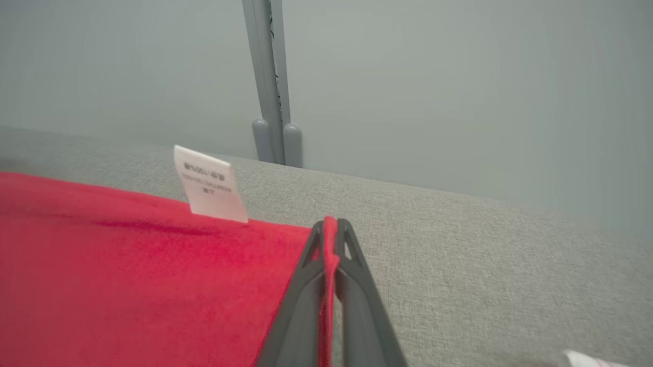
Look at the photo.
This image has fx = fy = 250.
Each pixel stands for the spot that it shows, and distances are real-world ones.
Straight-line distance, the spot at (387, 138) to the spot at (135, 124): 24.3 inches.
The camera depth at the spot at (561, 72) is 14.0 inches.
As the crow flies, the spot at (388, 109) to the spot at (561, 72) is 10.1 inches.
